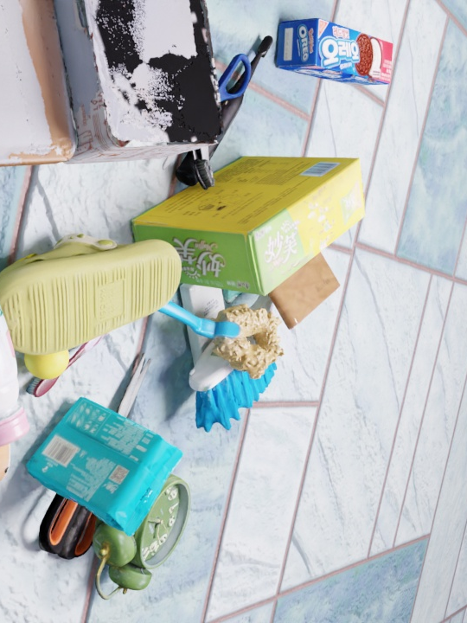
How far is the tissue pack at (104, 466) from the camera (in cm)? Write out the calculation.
Opposite edges: (52, 429), (159, 495)
Physical size across the view: about 11.8 cm
Size in the image = sqrt((159 - 52)^2 + (495 - 429)^2) = 126 px
Focal length: about 790 px
Distance = focal length * physical size / size in the image = 790 * 11.8 / 126 = 74.0 cm
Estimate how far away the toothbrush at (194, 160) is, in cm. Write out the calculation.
Opposite edges: (266, 35), (202, 187)
Physical size across the view: about 18.3 cm
Size in the image = sqrt((266 - 202)^2 + (187 - 35)^2) = 165 px
Distance = focal length * physical size / size in the image = 790 * 18.3 / 165 = 87.6 cm
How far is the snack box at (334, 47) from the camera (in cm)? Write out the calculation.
Opposite edges: (278, 40), (393, 62)
Physical size across the view: about 14.8 cm
Size in the image = sqrt((393 - 278)^2 + (62 - 40)^2) = 117 px
Distance = focal length * physical size / size in the image = 790 * 14.8 / 117 = 99.9 cm
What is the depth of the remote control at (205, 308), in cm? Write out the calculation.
Opposite edges: (184, 283), (197, 360)
Physical size across the view: about 9.1 cm
Size in the image = sqrt((197 - 184)^2 + (360 - 283)^2) = 78 px
Distance = focal length * physical size / size in the image = 790 * 9.1 / 78 = 92.2 cm
